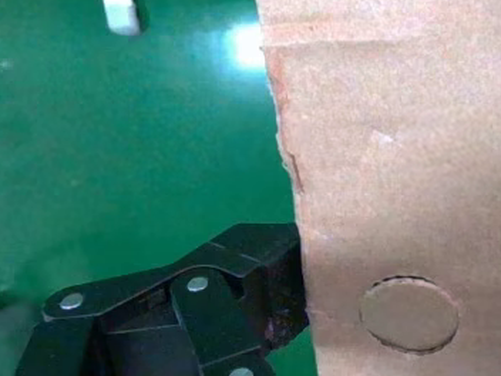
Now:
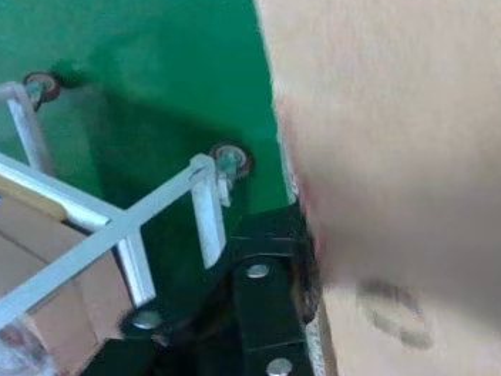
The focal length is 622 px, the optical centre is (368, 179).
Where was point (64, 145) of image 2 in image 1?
out of view
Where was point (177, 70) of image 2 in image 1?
[106, 267]
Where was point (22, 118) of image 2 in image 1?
out of view
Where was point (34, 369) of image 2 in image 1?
out of view
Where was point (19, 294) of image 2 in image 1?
out of view
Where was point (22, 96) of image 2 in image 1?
out of view
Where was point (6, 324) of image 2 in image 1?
out of view
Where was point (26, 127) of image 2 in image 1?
out of view
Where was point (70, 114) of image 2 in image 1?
out of view
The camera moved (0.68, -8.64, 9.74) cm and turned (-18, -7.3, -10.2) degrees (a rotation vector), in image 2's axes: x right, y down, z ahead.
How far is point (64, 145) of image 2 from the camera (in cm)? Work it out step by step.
Same point in image 1: out of view, so can't triangulate
Depth ≈ 140.2 cm
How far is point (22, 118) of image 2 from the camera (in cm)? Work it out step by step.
Same point in image 1: out of view, so can't triangulate
Depth ≈ 123.5 cm
